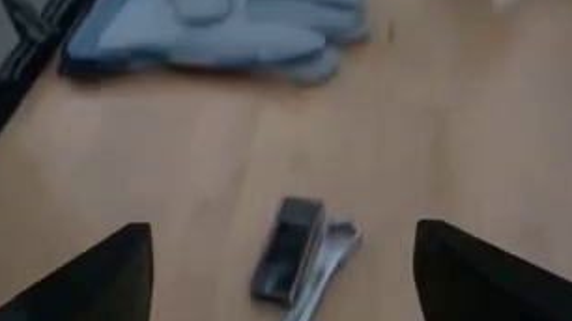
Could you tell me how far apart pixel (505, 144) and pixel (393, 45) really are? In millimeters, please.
Around 129 millimeters, point to point.
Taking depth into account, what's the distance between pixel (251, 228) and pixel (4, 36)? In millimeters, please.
About 332 millimeters, straight-line.
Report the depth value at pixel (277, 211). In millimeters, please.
Looks like 364 millimeters.
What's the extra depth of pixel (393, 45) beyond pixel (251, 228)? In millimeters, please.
108 millimeters.
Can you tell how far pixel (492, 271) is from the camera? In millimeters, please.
Estimated at 86 millimeters.
